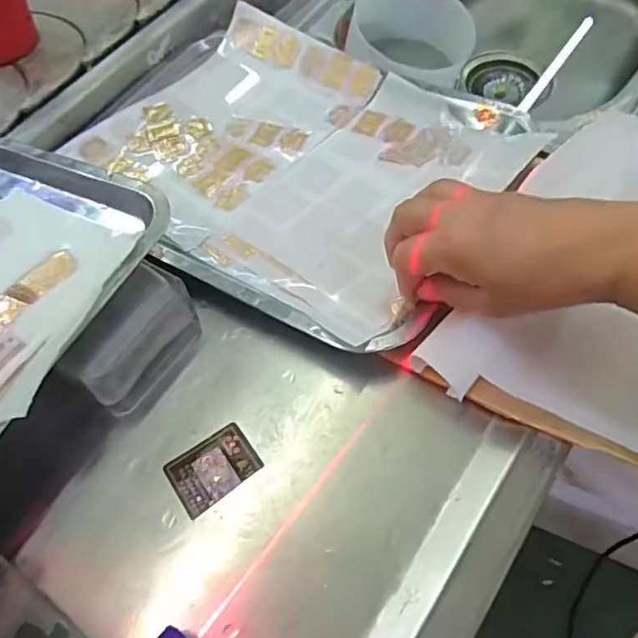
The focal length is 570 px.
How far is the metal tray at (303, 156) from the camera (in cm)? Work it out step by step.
Edge pixels: (62, 146), (423, 325)
Actual size: about 33.1 cm
Apparent size = sqrt((423 - 62)^2 + (325 - 146)^2) = 403 px
Depth = focal length * actual size / apparent size = 570 * 33.1 / 403 = 46.8 cm
